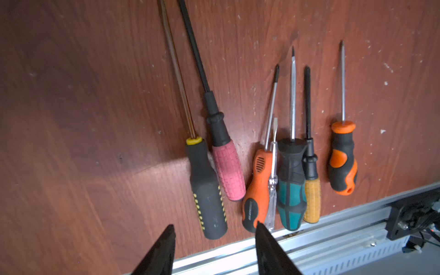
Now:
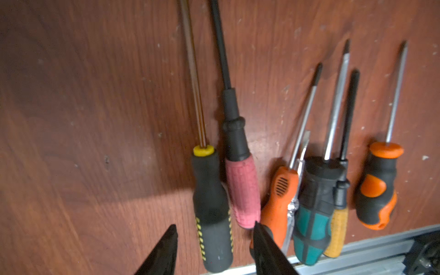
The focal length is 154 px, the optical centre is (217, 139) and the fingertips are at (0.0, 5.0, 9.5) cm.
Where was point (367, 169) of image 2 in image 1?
[332, 145]
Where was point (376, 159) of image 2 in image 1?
[336, 135]
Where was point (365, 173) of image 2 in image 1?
[332, 149]
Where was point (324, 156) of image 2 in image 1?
[291, 136]
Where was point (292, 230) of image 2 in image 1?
[276, 202]
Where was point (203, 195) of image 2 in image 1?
[197, 175]
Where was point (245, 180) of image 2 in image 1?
[228, 160]
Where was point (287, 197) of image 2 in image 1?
[265, 172]
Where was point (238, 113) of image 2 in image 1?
[217, 109]
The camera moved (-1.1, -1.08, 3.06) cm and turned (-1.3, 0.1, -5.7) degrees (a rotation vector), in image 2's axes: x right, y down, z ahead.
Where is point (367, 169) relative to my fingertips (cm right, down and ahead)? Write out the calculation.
Match in image 1: (332, 145)
Lens distortion: small
Without the rotation = (332, 145) rotated by (1.3, -0.1, 5.7) degrees = (330, 153)
Parallax in x = 330 − 367 = -37 px
Pixels from centre = 330 − 217 = 113 px
Depth = (focal length × move right − pixels from centre × move ahead) ÷ parallax = (154 × (-1.1) − 113 × 3.06) ÷ (-37) = (-169.4 − 345.78) ÷ (-37) = -515.18 ÷ (-37) = 13.9 cm
Right of the camera ≈ 13.5 cm
Down from the camera ≈ 2.5 cm
Offset = (right, down, depth) − fingertips = (13.5, 2.5, 13.9) − (0.0, 5.0, 9.5) = (13.5, -2.5, 4.4) cm
Between the fingers? no
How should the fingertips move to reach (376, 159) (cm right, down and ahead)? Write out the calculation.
Match in image 1: (336, 135)
Lens distortion: small
Without the rotation = (336, 135) rotated by (1.3, -0.1, 5.7) degrees = (336, 143)
Parallax in x = 336 − 376 = -40 px
Pixels from centre = 336 − 217 = 119 px
Depth = (focal length × move right − pixels from centre × move ahead) ÷ parallax = (154 × (-1.1) − 119 × 3.06) ÷ (-40) = (-169.4 − 364.14) ÷ (-40) = -533.54 ÷ (-40) = 13.3 cm
Right of the camera = (x − centre x) × depth ÷ focal length = (376 − 217) × 13.3 ÷ 154 = 13.7 cm
Down from the camera = (y − centre y) × depth ÷ focal length = (159 − 139) × 13.3 ÷ 154 = 1.7 cm
Offset = (right, down, depth) − fingertips = (13.7, 1.7, 13.3) − (0.0, 5.0, 9.5) = (13.7, -3.3, 3.8) cm
Between the fingers? no
